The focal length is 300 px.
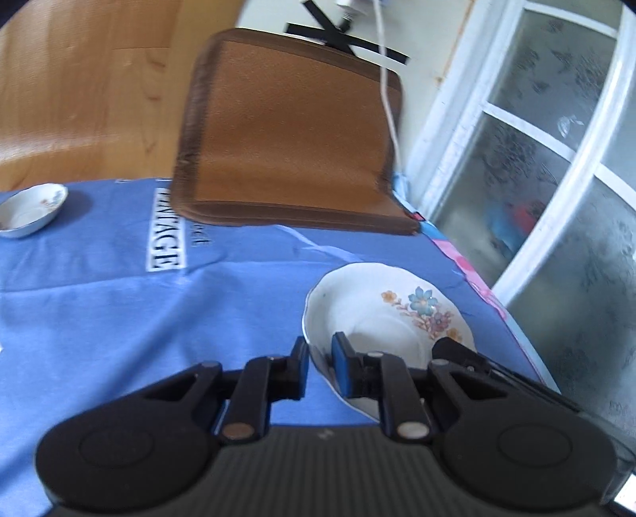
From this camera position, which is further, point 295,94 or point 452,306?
point 295,94

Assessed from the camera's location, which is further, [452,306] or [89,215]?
[89,215]

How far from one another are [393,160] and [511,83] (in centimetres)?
29.7

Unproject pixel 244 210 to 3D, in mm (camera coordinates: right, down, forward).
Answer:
(-91, -68, 322)

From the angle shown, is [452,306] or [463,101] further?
[463,101]

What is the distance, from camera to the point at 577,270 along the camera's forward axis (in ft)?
1.042

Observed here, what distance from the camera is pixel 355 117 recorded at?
438 mm

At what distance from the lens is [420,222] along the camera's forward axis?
47.0cm

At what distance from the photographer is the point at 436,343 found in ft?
0.600

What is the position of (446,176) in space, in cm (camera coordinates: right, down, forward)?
(25.4, -19.8, 56.2)

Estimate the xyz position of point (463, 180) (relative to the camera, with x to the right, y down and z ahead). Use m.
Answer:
(0.283, -0.186, 0.541)

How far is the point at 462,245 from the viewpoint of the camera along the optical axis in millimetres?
557

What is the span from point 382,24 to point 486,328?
1.631 feet

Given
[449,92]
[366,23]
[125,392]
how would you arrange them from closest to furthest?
[125,392]
[366,23]
[449,92]

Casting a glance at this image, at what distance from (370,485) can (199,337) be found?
0.554ft

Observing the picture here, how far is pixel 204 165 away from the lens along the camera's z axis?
0.390 meters

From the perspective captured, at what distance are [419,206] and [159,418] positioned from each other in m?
0.655

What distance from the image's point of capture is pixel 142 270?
0.705 feet

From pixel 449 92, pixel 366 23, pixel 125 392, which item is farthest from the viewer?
pixel 449 92

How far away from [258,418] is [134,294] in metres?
0.182

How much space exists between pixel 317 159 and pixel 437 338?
366 mm

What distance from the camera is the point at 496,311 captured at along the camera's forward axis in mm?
324

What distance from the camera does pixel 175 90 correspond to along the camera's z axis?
0.334 m
